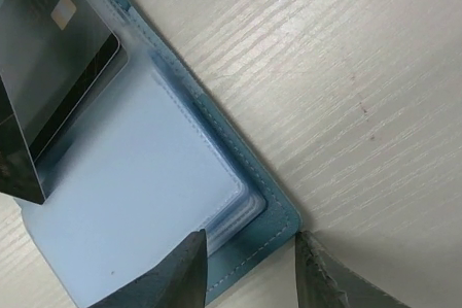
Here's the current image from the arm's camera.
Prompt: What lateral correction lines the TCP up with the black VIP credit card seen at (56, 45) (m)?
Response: left by 0.076

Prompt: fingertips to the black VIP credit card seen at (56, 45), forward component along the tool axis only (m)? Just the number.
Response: 0.070

